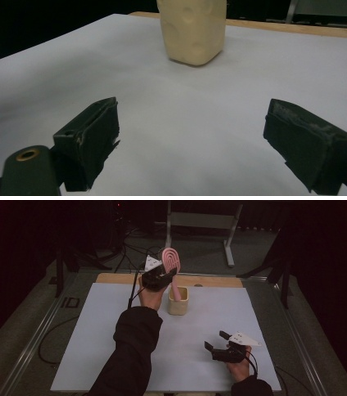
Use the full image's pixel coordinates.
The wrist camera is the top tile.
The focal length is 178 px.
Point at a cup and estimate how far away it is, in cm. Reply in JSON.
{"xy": [194, 30], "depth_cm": 24.0}
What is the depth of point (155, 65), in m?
0.31
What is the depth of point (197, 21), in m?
0.23
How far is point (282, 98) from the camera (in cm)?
21.0
